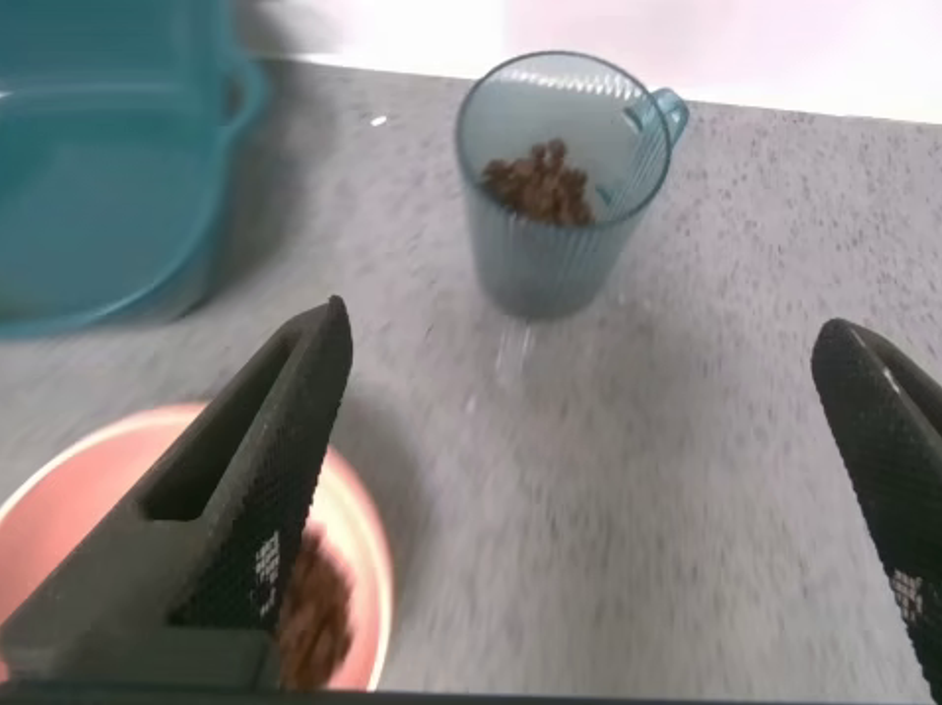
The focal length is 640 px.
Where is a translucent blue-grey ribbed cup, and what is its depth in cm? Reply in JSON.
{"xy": [556, 95], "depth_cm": 27.6}
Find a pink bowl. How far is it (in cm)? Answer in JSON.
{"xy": [69, 493], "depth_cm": 23.6}
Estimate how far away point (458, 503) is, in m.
0.304
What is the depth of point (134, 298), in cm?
23.9
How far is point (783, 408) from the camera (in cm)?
33.1
